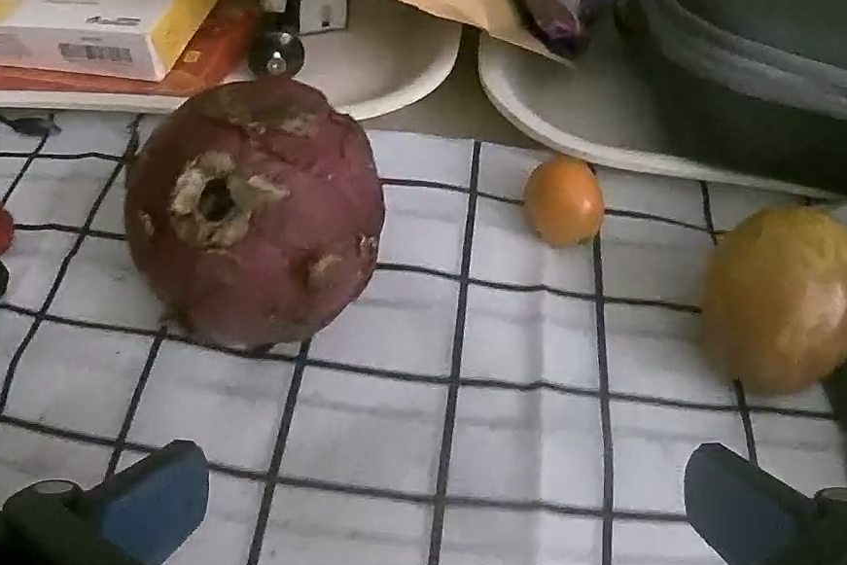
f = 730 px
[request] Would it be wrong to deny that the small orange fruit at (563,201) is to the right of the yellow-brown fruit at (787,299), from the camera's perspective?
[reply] no
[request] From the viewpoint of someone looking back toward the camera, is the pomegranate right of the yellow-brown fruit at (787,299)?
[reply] yes
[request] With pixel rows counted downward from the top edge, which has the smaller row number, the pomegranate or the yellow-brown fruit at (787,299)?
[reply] the pomegranate
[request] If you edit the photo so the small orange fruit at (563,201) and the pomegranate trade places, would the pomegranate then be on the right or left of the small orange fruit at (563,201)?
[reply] right
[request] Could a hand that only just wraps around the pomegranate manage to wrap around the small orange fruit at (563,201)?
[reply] yes
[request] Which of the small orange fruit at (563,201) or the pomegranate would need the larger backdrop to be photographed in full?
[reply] the pomegranate
